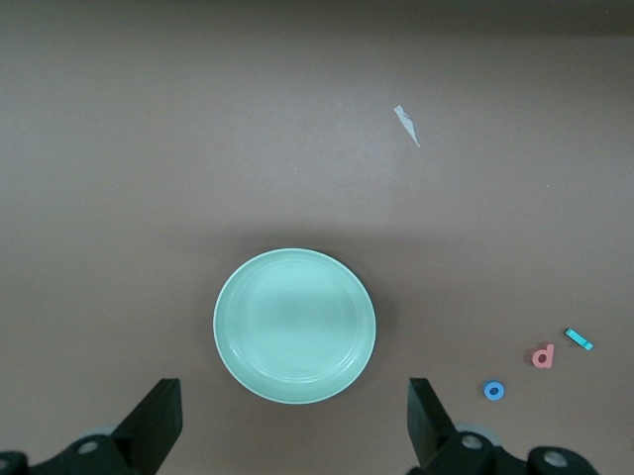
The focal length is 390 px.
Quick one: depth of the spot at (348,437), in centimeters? around 51.0 centimeters
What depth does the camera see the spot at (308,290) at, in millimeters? around 481 millimeters
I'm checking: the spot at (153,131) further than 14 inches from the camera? yes
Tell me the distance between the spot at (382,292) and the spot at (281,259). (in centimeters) around 13.2 centimeters
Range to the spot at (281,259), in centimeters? around 47.3 centimeters
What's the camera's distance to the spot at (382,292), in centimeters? around 48.1 centimeters
